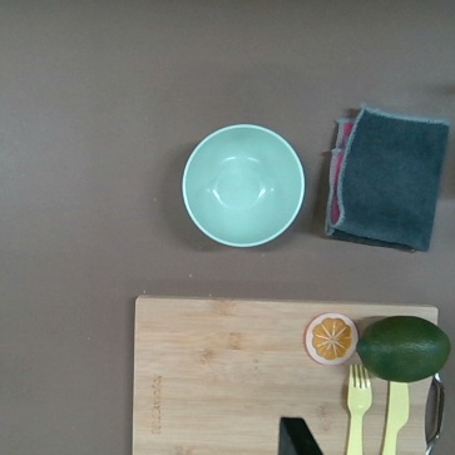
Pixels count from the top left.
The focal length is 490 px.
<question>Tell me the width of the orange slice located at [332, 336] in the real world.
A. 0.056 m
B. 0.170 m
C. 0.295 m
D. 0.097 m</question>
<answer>A. 0.056 m</answer>
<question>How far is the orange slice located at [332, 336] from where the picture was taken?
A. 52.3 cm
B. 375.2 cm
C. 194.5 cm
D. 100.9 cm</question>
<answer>A. 52.3 cm</answer>
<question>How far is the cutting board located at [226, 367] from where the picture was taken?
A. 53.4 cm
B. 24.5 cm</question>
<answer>A. 53.4 cm</answer>
